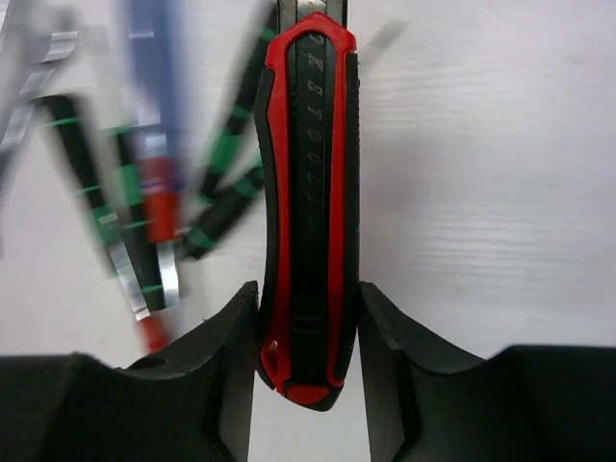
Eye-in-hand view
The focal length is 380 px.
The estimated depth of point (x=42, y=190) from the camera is 21.5 cm.
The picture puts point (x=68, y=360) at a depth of 3.5 cm.
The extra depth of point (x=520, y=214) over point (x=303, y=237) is 4.8 cm.
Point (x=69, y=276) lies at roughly 22.7 cm from the camera.
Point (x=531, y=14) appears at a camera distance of 14.9 cm.
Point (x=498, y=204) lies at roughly 16.9 cm from the camera.
